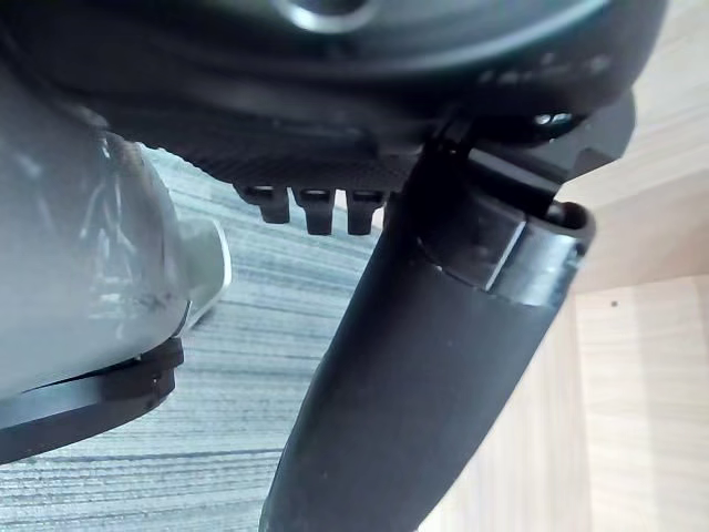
does the point at (321, 308) exceed 30 cm in distance from the camera

Yes.

Compute the depth of the point at (386, 162) in camera coordinates. (Unit: centimeters)

7.5 cm.

Is the point at (433, 440) more in the foreground than the point at (288, 347)?

Yes.

What's the distance to the point at (28, 174) from the camera position, in centimeters?

5.8 cm.

